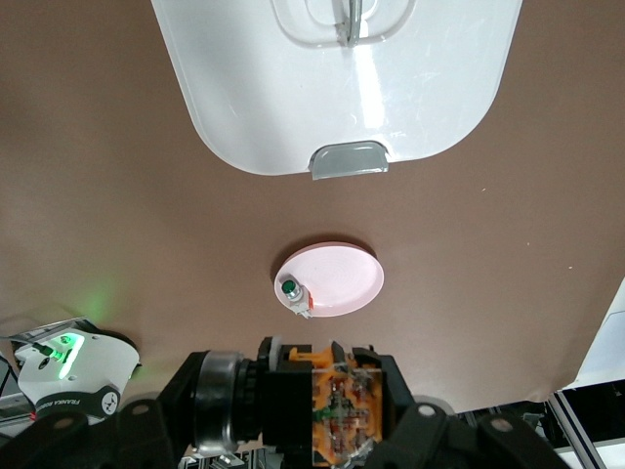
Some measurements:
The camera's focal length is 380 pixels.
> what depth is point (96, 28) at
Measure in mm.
about 366 millimeters
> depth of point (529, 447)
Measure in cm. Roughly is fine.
about 9 centimeters
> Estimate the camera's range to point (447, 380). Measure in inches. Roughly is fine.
about 38 inches
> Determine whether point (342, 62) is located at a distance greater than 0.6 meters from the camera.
no
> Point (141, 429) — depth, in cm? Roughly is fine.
about 10 centimeters
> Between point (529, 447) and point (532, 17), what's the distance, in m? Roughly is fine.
about 0.45 meters
